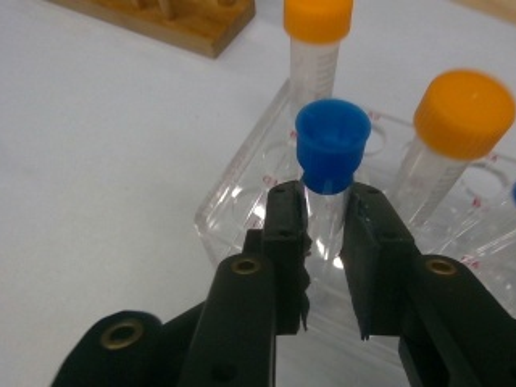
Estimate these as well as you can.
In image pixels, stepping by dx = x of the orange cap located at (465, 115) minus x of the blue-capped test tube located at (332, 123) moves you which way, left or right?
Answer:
right
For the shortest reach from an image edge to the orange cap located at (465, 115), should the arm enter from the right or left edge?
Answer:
right
